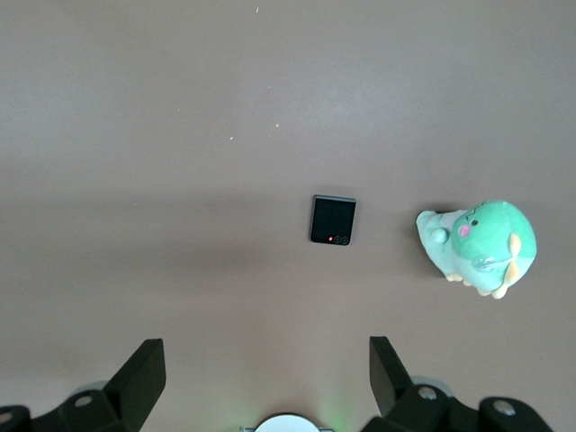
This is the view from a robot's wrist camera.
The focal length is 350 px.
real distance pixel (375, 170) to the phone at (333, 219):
4.4 inches
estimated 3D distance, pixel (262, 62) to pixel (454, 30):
12.2 inches
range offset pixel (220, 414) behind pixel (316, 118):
4.6 inches
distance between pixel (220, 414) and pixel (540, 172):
29.6 inches
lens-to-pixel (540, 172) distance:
23.5 inches
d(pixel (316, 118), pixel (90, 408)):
21.2 inches
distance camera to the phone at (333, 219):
23.9 inches
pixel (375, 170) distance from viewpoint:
23.6 inches
